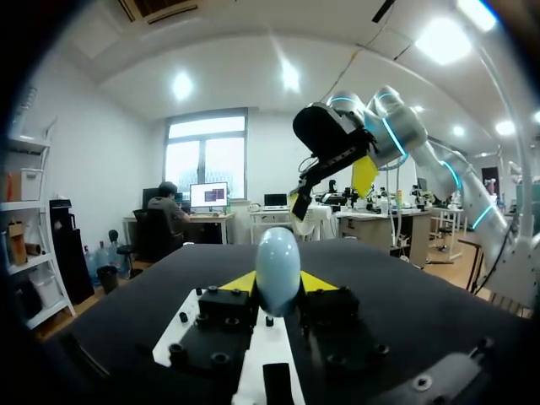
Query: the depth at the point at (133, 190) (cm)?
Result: 210.9
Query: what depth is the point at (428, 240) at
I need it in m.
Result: 1.441
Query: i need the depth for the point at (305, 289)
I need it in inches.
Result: 3.5
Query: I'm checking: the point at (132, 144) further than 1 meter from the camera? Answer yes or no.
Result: yes
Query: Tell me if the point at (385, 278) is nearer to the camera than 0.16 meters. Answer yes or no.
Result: no
